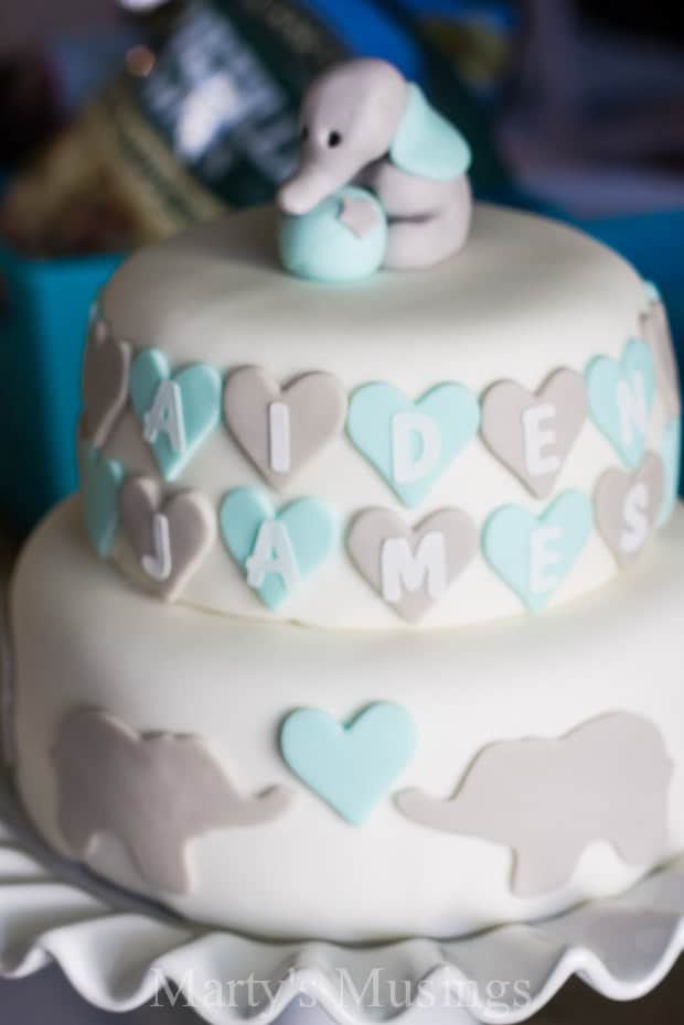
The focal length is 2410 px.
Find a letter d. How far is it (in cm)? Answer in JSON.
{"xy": [414, 446], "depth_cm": 63.5}
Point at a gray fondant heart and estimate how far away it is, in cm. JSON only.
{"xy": [397, 529], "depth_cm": 63.8}
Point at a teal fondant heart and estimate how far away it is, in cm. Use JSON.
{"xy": [350, 755], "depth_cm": 63.9}
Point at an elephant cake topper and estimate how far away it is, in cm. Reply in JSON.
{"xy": [373, 177], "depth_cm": 67.6}
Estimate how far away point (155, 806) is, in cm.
65.9
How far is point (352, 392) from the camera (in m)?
0.64
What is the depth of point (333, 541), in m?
0.64
